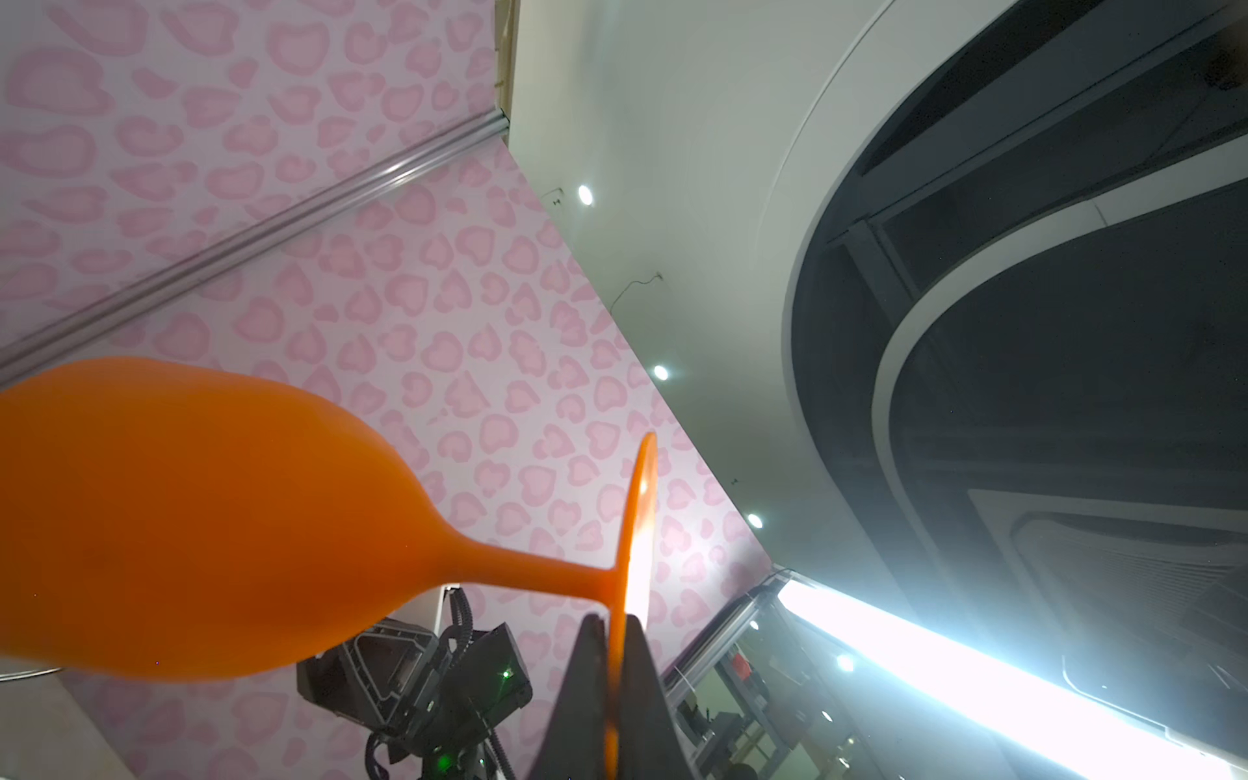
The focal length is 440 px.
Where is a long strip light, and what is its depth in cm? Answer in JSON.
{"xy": [1055, 721], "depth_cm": 44.0}
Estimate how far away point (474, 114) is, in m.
0.809
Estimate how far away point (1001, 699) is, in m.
0.485
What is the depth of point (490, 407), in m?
0.817
